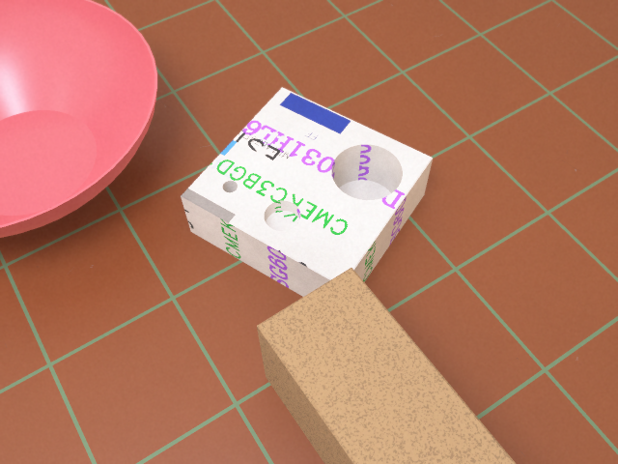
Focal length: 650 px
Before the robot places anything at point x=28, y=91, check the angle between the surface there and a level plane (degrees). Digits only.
38
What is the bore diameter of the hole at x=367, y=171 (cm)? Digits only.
3.2
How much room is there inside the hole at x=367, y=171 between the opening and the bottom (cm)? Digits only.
2.7
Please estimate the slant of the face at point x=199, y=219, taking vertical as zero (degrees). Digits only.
0
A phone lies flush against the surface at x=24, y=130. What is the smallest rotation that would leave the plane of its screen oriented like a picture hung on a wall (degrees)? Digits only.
90
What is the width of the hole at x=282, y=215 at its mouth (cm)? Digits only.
1.6
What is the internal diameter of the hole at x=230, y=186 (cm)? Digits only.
0.7
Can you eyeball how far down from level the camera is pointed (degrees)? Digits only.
57
